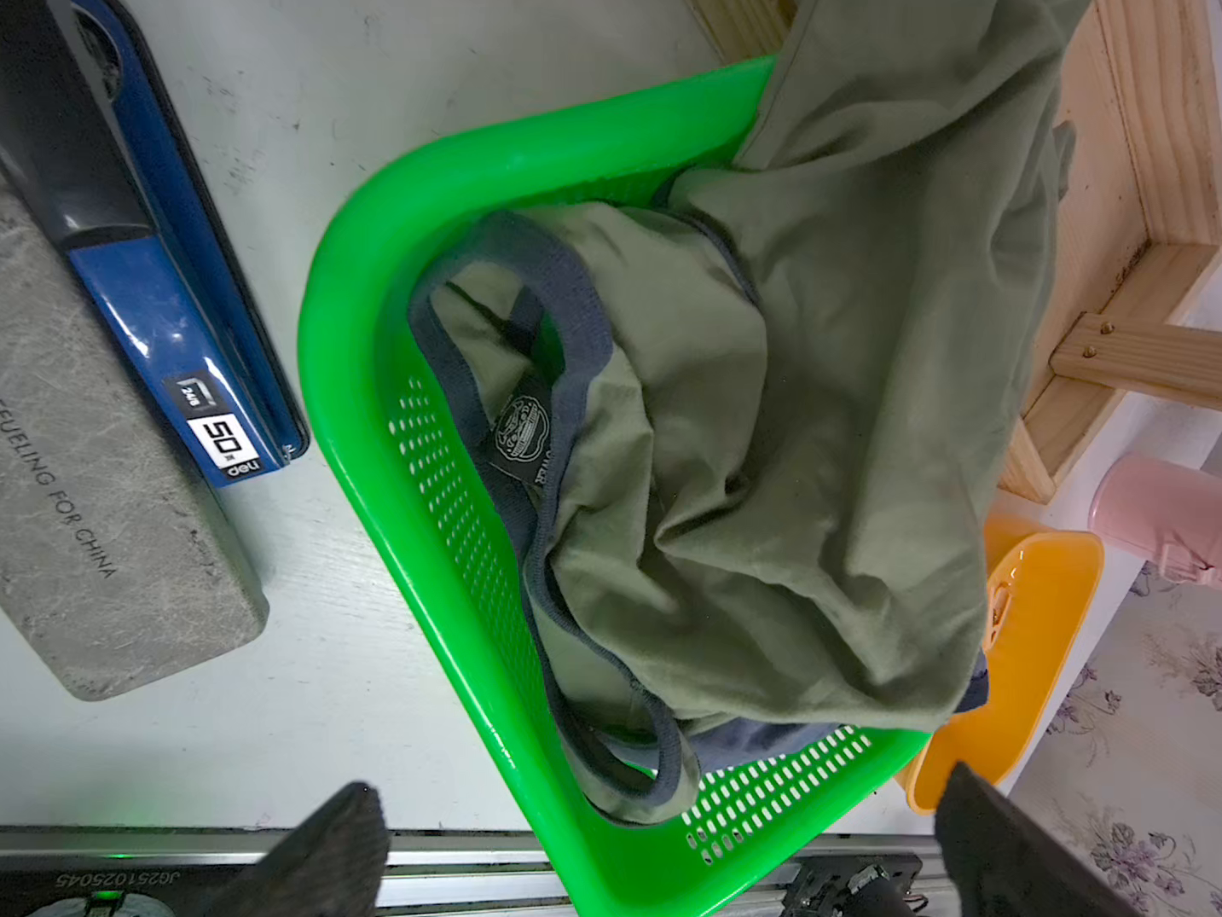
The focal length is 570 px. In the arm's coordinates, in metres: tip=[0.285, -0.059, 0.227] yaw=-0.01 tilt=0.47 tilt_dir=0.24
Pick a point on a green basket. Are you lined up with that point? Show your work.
Green basket: pixel (645, 880)
Where the gripper would land: (467, 446)
Error right in the picture: about 0.056 m
Error up in the picture: about -0.219 m
Picture right, in the arm's axes = (cos(yaw), sin(yaw)) = (cos(-0.01), sin(-0.01)) = (1.000, -0.010)
Picture up, in the arm's axes = (-sin(yaw), cos(yaw)) = (0.010, 1.000)
Move = error right * picture right + error up * picture up = 0.056 * (1.000, -0.010) + (-0.219) * (0.010, 1.000) = (0.054, -0.220) m
New position = tip + move = (0.285, -0.059) + (0.054, -0.220) = (0.339, -0.279) m
Distance to move = sqrt(0.054^2 + (-0.220)^2) = 0.227 m
Lined up (within 0.02 m)? 0.227 >= 0.02, so no
